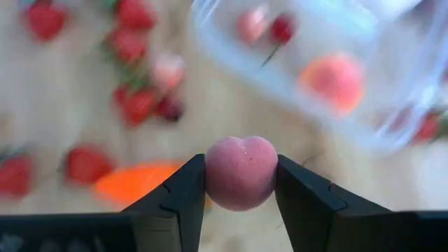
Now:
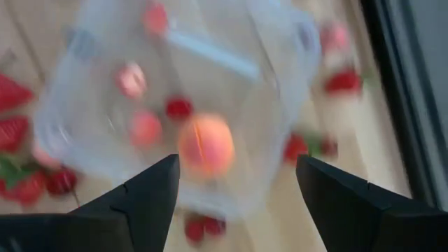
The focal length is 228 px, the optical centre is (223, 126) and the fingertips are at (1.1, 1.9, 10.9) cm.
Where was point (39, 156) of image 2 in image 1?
[157, 74]
